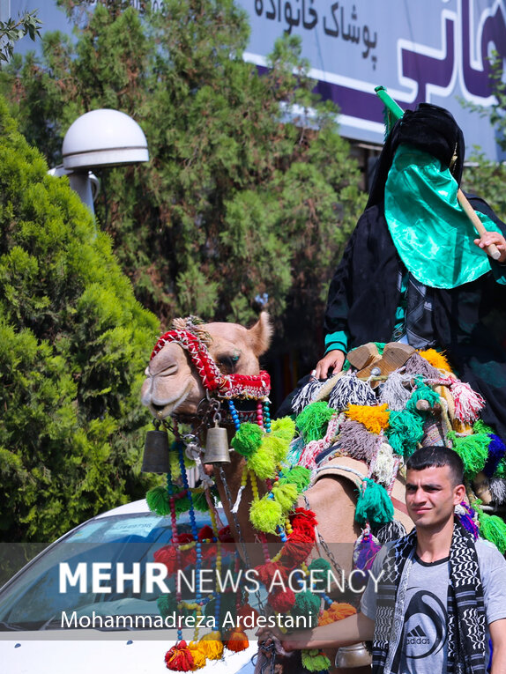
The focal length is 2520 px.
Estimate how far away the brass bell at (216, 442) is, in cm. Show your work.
Edge pixels: (216, 426), (216, 463)
Actual size ≈ 13.4 cm
Apparent size = 463 - 426 = 37 px
Distance = focal length · actual size / apparent size = 2520 · 13.4 / 37 = 912.6 cm
